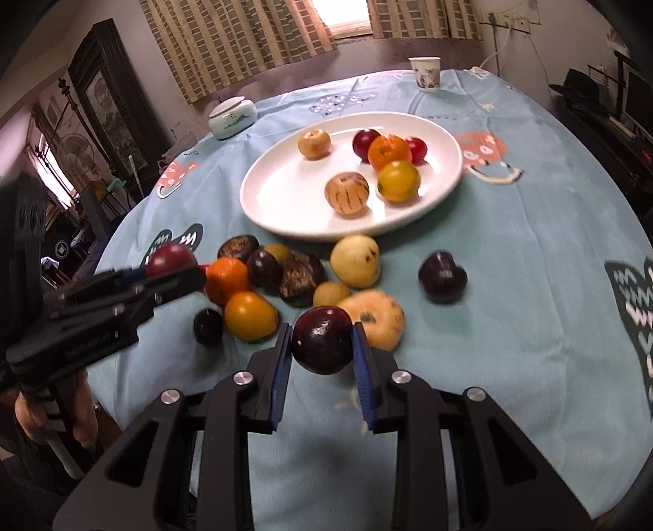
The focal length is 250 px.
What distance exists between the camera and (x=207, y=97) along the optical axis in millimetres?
1116

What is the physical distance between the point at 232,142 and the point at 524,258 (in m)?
0.600

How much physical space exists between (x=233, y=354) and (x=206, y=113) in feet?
5.183

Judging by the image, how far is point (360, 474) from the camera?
0.354ft

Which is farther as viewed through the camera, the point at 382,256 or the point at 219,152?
the point at 219,152

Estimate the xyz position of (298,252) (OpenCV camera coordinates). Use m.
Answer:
(-0.023, -0.014, 0.235)

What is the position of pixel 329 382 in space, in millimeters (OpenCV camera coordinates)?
(4, 76, 154)

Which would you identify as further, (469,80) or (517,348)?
(469,80)

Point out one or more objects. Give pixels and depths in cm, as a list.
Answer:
- dark plum [323,340]: 10.6 cm

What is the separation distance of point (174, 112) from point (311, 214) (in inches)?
65.54

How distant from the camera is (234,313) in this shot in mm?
175

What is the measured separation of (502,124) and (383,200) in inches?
10.62

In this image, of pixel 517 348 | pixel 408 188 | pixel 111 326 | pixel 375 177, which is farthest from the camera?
pixel 375 177

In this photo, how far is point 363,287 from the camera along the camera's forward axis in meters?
0.185

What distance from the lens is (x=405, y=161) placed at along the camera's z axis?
8.13 inches

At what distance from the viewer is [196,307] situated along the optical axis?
0.760 ft

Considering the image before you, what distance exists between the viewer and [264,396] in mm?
72

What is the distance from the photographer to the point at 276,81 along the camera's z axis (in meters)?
1.021
